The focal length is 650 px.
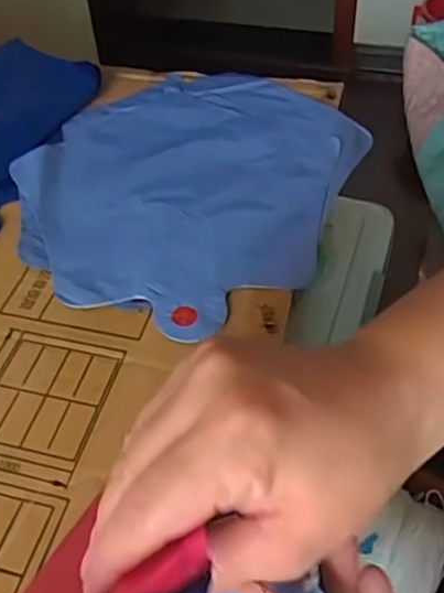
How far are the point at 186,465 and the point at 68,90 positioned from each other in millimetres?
438

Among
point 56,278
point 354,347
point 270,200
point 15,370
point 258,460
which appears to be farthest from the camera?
point 270,200

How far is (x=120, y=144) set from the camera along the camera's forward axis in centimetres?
51.2

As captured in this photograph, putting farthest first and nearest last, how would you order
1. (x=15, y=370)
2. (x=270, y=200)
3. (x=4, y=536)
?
(x=270, y=200) → (x=15, y=370) → (x=4, y=536)

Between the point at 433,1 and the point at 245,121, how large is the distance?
1.74 meters

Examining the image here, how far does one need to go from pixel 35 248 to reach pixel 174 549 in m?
0.28

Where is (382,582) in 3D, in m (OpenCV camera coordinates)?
(0.060, 0.106, 0.248)

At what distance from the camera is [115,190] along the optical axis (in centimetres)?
47.4

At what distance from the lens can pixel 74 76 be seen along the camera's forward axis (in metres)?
0.56

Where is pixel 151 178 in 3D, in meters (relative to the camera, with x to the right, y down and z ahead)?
(-0.052, -0.088, 0.481)

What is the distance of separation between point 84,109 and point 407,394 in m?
0.41

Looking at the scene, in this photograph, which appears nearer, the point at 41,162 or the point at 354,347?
the point at 354,347

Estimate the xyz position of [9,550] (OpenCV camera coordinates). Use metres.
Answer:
(-0.096, 0.114, 0.300)

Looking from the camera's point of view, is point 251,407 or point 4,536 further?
point 4,536

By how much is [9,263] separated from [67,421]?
0.13 metres

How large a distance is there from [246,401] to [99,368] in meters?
0.19

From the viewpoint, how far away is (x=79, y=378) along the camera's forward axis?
0.36m

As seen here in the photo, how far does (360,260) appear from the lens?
96.5 centimetres

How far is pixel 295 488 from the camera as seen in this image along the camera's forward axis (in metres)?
0.20

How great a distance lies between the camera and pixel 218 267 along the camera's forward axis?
1.344 feet

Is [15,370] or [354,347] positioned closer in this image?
[354,347]

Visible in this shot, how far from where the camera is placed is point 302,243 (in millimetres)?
430

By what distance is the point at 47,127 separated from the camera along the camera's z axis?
1.738 feet
